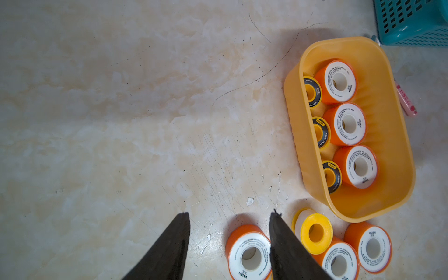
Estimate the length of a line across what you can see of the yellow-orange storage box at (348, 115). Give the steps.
Real size ≈ 24.3 cm
Edge pixels: (332, 39), (370, 218)
Size in pixels = sqrt((370 - 332)^2 + (218 - 39)^2) = 183 px
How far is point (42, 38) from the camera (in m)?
0.21
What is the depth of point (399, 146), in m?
0.24
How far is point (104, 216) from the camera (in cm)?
21.4
